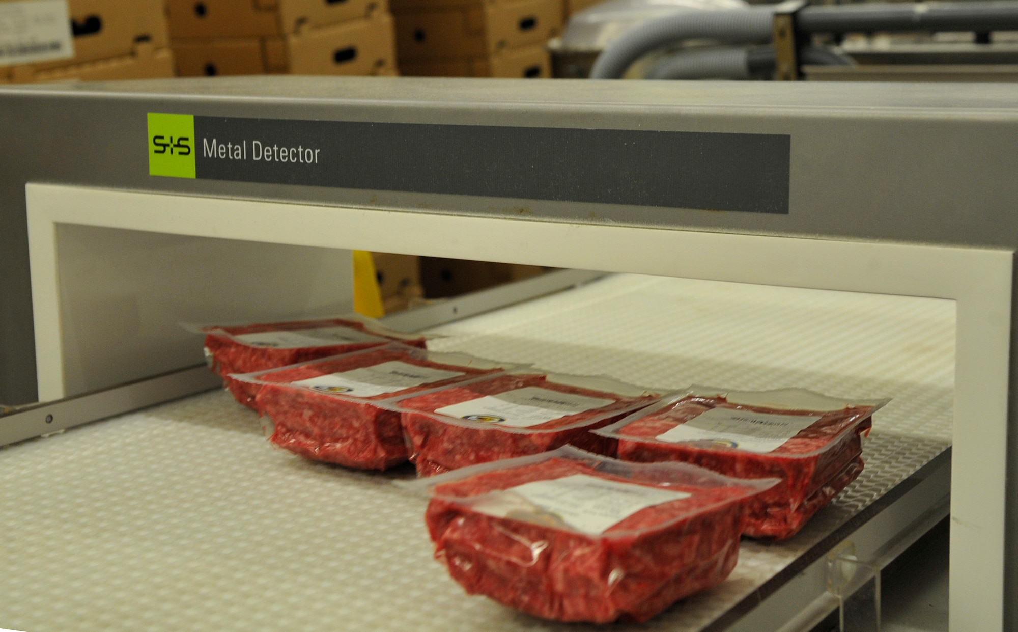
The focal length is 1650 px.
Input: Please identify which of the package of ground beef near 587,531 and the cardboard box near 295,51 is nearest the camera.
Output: The package of ground beef
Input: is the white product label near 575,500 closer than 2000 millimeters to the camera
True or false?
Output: True
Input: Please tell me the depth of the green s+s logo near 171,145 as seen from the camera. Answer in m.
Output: Roughly 1.095 meters
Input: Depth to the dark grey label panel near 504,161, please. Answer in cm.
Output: Roughly 95.4 centimeters
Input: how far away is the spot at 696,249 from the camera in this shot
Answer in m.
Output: Roughly 0.896 meters
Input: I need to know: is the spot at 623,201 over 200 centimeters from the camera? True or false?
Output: False
